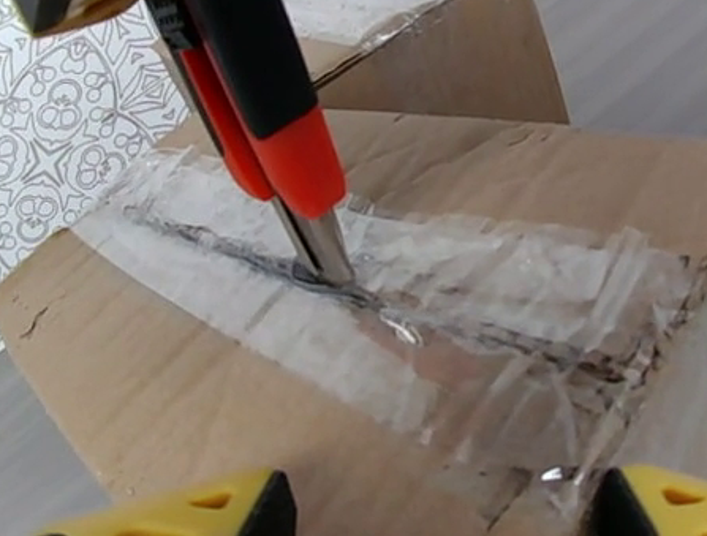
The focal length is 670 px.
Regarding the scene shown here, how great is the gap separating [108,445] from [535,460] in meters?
0.096

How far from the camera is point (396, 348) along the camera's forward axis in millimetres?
123

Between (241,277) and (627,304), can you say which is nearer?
(627,304)

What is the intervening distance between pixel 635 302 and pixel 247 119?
7.4cm

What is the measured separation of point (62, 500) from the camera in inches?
15.01

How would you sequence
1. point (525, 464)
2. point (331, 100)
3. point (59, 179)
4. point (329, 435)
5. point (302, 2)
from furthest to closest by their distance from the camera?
1. point (59, 179)
2. point (302, 2)
3. point (331, 100)
4. point (329, 435)
5. point (525, 464)

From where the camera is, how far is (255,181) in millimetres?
133

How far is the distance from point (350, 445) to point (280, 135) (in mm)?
55

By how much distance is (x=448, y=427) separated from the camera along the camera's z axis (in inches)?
4.19

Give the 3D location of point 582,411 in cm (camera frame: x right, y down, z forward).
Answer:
(3.5, 2.3, 9.7)

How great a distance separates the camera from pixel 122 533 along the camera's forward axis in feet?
0.242

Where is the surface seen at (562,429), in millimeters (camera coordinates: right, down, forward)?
(31, 25, 97)

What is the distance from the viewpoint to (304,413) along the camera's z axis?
0.122 m

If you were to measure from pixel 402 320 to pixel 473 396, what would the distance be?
0.025 meters

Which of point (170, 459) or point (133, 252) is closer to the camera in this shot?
point (170, 459)

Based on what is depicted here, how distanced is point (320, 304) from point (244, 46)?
0.058 metres

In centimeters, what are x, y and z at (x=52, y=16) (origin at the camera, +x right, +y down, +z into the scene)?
(-4.3, -3.3, 8.0)

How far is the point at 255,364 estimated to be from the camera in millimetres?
137

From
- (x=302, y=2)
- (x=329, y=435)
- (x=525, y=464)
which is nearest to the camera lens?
(x=525, y=464)

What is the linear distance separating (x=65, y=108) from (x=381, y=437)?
0.533 meters

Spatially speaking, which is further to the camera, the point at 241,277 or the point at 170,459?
the point at 241,277

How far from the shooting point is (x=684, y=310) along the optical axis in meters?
0.102

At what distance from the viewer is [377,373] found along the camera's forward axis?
0.397ft
